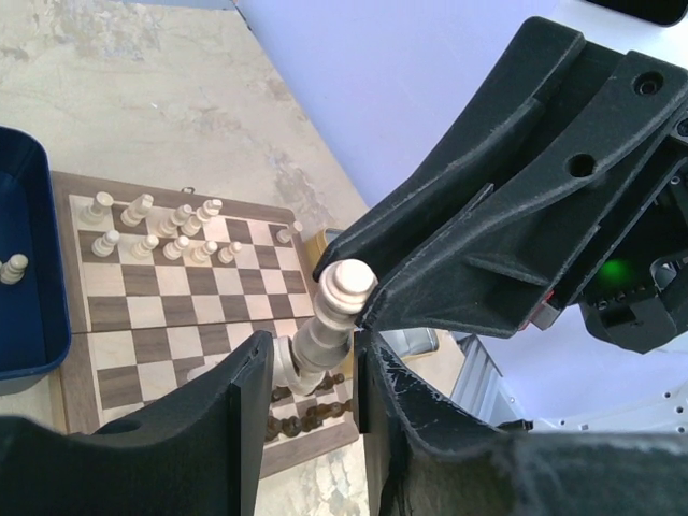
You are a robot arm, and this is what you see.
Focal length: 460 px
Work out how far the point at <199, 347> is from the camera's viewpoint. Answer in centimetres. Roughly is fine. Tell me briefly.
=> Somewhere near 41 cm.
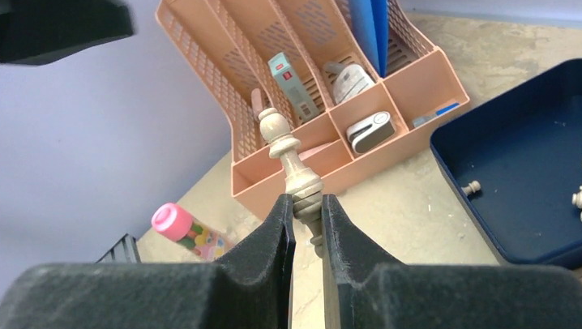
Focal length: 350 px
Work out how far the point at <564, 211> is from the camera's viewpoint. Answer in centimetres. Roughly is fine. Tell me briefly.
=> Somewhere near 32 cm.
